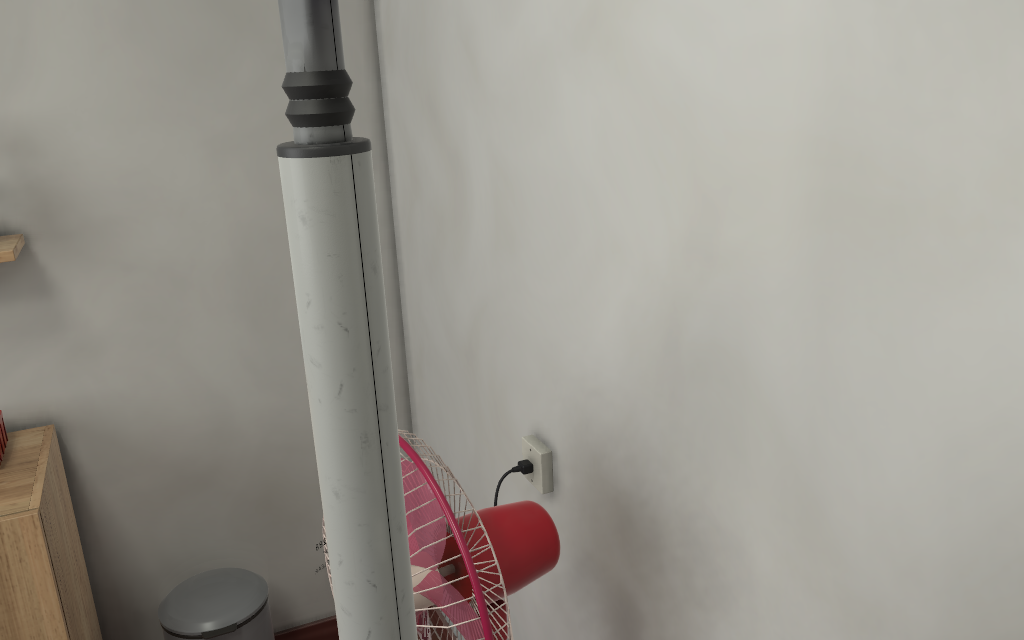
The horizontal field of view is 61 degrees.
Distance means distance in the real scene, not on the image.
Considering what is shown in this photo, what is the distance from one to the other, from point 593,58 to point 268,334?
1.281 metres

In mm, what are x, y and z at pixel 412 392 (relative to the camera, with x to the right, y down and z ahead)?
(-266, 194, 2307)

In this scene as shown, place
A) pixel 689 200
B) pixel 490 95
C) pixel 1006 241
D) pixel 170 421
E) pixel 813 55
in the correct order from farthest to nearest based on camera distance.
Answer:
pixel 170 421
pixel 490 95
pixel 689 200
pixel 813 55
pixel 1006 241

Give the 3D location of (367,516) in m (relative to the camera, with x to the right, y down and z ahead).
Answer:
(-0.089, 0.121, 0.530)

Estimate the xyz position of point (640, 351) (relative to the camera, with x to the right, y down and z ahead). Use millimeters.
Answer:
(173, 42, 1163)

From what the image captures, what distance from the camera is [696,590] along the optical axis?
3.710 ft

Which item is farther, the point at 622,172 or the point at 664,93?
the point at 622,172

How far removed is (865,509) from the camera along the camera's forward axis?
822 mm

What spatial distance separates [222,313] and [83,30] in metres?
0.683

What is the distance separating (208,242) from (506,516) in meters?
1.212

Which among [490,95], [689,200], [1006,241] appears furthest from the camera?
[490,95]

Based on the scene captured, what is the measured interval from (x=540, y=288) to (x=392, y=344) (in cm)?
93.4

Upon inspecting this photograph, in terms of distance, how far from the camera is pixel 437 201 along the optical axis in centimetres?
185.1

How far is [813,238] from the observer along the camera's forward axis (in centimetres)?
82.7

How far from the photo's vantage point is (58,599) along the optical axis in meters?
1.640

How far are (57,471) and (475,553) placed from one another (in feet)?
4.097

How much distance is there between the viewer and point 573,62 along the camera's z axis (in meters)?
1.203

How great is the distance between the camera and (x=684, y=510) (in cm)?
112.6

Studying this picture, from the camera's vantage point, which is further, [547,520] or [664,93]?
[547,520]

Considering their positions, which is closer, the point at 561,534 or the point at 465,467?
the point at 561,534

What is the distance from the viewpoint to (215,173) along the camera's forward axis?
199.8 cm

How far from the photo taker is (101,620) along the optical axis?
2.155m

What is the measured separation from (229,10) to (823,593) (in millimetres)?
1706
